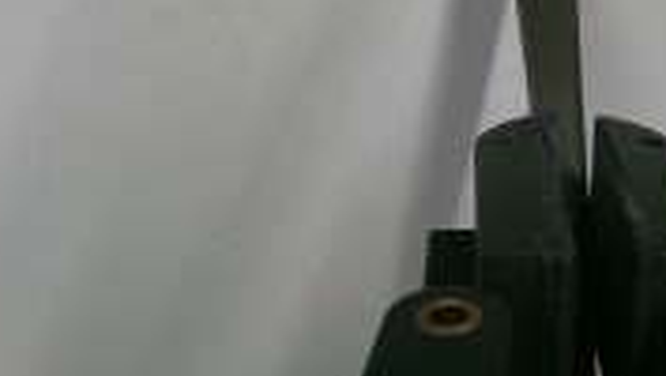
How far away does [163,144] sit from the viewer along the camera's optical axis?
167 mm

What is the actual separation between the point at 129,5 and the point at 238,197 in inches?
1.99

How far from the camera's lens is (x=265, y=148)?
0.539 feet

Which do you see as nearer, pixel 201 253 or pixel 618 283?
pixel 618 283

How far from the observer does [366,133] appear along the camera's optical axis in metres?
0.163

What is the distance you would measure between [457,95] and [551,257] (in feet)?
0.305

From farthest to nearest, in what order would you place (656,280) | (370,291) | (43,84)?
1. (43,84)
2. (370,291)
3. (656,280)

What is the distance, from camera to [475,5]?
17.1cm

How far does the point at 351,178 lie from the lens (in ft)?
0.525

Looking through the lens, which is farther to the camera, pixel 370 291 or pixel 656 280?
pixel 370 291

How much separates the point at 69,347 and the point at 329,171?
54mm

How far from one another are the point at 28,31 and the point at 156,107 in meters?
0.033

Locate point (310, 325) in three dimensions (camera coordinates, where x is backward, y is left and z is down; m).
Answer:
(-0.151, 0.003, 0.024)

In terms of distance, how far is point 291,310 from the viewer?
15.2cm

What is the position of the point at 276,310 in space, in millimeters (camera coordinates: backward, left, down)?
(-152, 9, 22)

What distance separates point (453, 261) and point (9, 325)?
0.100 meters

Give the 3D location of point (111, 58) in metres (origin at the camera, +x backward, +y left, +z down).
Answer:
(-0.175, 0.044, -0.027)

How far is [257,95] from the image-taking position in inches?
6.65

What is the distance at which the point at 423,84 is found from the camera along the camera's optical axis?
16.6cm

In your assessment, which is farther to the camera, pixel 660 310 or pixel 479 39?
pixel 479 39

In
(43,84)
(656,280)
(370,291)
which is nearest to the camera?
(656,280)

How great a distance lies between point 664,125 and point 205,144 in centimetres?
9.2

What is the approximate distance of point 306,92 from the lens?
16.8cm
